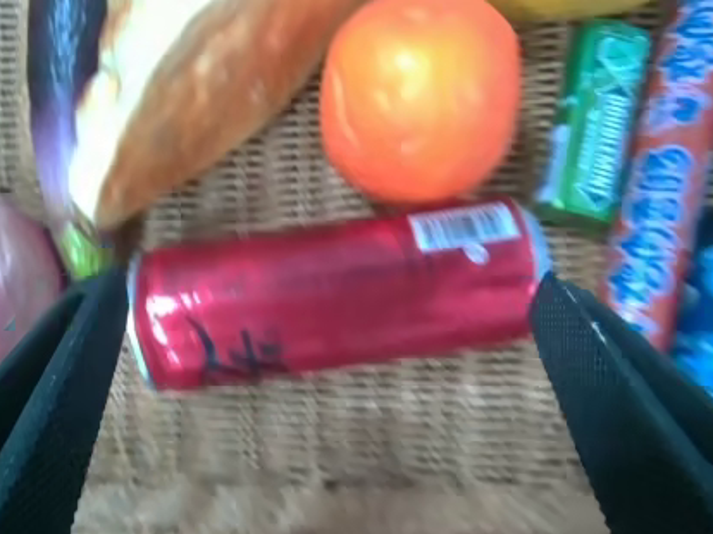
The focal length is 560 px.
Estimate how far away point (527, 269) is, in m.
0.194
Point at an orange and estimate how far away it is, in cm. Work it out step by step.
Location: (422, 61)
Endpoints: (321, 102), (519, 102)
Size in pixels = 519 - 321 = 198 px
True size ≈ 7.1 cm
Depth = focal length · true size / size in pixels = 560 · 7.1 / 198 = 20.1 cm
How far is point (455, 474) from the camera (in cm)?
24.9
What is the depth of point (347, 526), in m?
0.210
